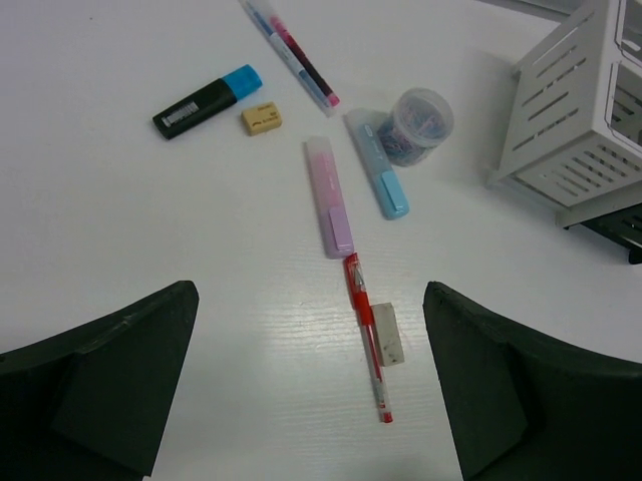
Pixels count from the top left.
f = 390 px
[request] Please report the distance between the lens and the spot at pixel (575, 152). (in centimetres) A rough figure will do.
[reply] 34 centimetres
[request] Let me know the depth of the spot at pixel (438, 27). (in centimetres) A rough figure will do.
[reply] 47 centimetres
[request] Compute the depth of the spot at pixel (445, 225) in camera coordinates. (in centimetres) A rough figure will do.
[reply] 40 centimetres
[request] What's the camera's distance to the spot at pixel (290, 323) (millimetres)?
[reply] 333 millimetres
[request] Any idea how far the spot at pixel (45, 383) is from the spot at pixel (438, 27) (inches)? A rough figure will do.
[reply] 21 inches
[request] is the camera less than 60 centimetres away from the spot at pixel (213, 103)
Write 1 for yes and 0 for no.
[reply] 1
